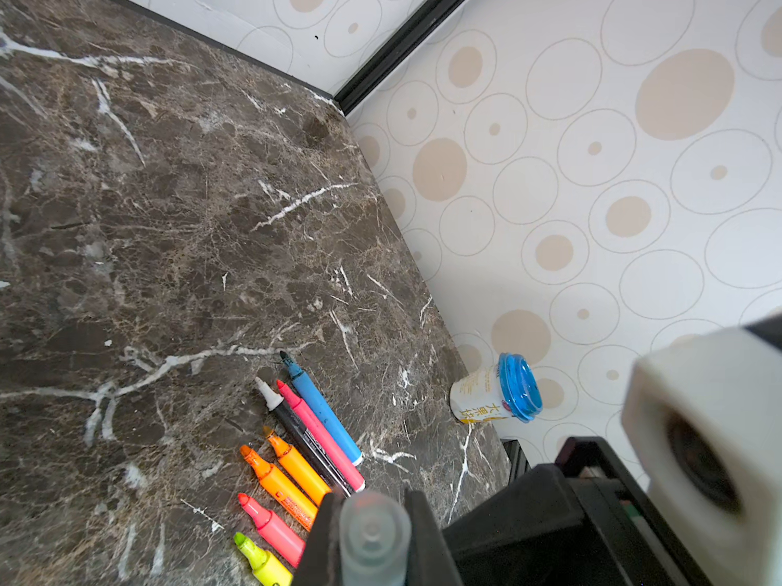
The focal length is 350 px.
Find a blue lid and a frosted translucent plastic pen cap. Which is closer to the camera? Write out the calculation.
Blue lid: pixel (519, 388), depth ≈ 47.6 cm
Frosted translucent plastic pen cap: pixel (373, 523), depth ≈ 7.4 cm
Comparison: 7.4 < 47.6
Closer: frosted translucent plastic pen cap
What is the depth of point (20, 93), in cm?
23.0
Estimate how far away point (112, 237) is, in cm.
24.2
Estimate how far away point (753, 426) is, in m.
0.055
